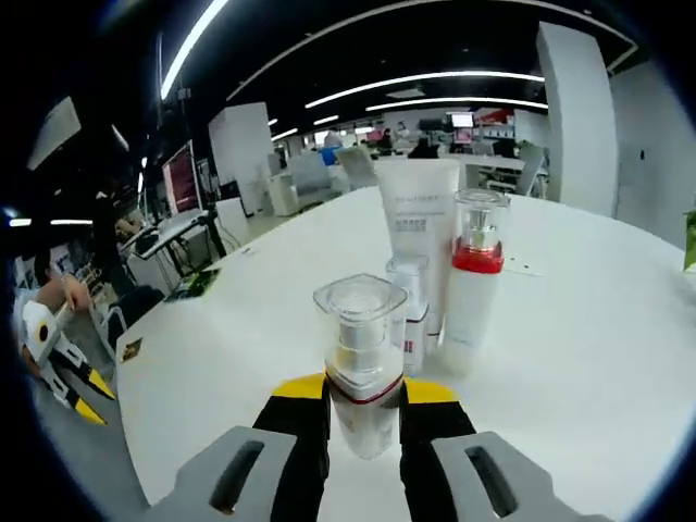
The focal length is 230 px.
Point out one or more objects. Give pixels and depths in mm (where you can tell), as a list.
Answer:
- small white bottle (411, 315): 165 mm
- red-collared pump bottle (475, 283): 140 mm
- tall white tube (419, 223): 156 mm
- clear-capped pump bottle (360, 359)

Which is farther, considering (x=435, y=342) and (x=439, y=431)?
(x=435, y=342)

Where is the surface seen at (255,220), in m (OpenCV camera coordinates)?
(-1.932, -0.944, 3.776)

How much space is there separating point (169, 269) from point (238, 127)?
3.612 m

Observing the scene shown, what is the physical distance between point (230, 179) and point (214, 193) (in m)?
0.568

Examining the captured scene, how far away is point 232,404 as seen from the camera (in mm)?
195

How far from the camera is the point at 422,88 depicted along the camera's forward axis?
397.0 cm

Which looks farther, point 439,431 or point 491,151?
point 491,151

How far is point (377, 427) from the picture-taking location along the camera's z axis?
96 mm

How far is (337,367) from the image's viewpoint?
0.269 feet

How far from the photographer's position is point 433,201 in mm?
146

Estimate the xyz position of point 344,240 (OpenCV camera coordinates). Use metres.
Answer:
(-0.041, -0.072, 0.527)

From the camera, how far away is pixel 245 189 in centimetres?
385.7

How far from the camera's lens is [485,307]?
144mm

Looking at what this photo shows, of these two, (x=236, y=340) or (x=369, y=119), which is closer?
(x=236, y=340)

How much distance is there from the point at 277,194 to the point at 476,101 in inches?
189.43

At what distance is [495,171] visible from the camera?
8.972 ft

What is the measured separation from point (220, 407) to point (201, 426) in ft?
0.119
